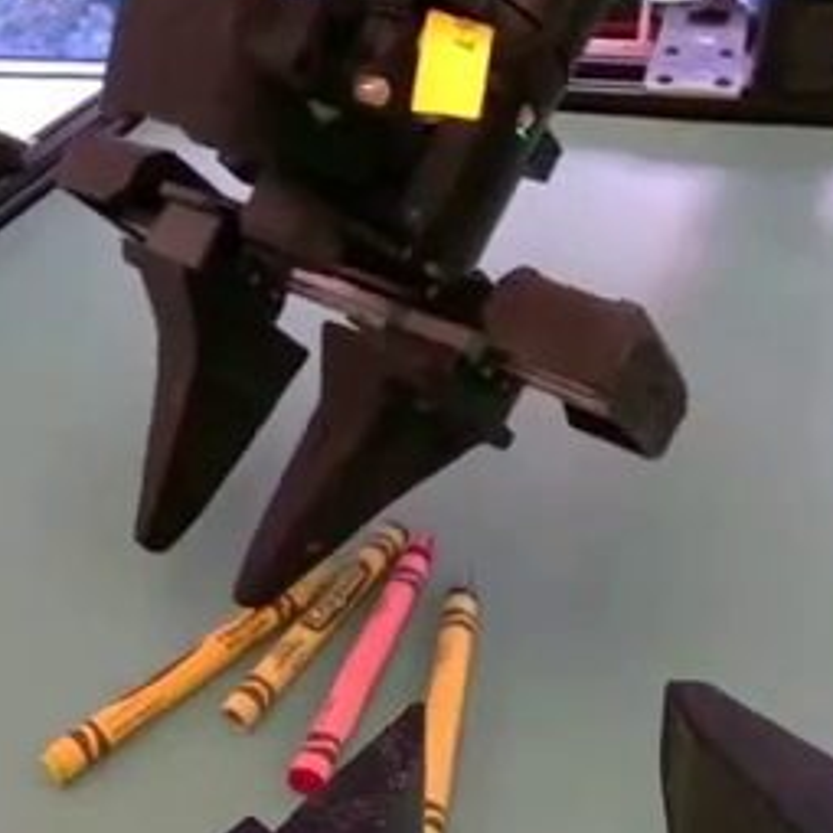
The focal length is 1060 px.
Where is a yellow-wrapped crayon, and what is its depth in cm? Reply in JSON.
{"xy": [138, 707], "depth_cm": 24.9}
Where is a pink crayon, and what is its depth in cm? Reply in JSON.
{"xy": [341, 720], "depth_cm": 24.7}
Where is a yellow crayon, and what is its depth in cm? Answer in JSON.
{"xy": [285, 661], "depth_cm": 26.2}
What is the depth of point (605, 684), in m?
0.261
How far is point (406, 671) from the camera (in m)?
0.266
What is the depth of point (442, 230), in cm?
24.3
